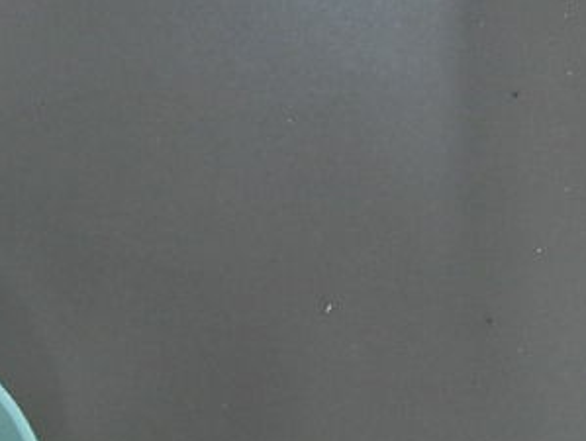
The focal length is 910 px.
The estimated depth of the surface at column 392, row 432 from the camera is 32.9 cm.
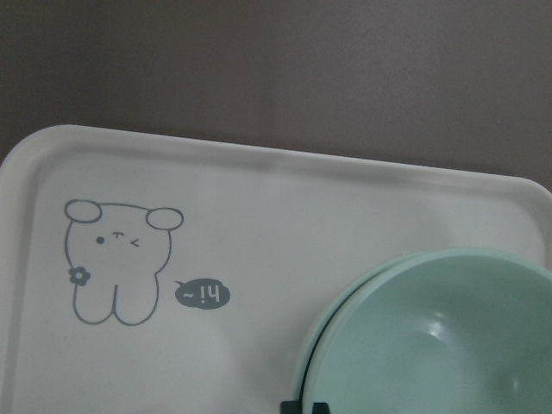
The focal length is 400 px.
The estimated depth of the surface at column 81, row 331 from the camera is 20.4 cm.
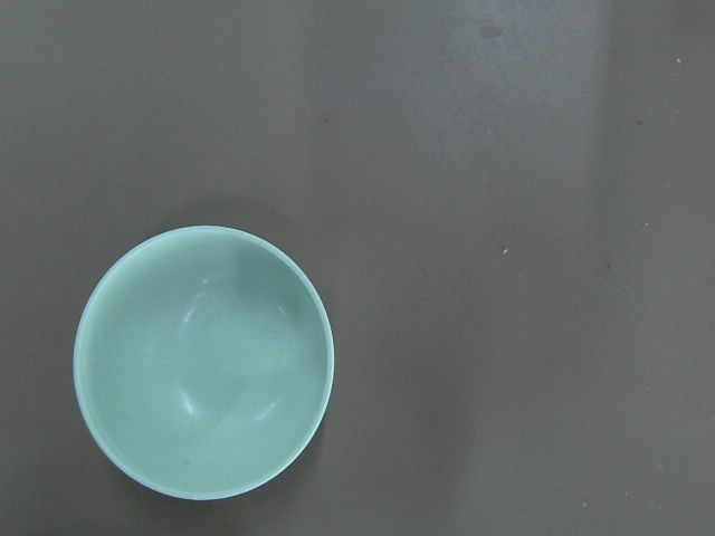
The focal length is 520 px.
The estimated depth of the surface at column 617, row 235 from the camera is 29.8 cm.
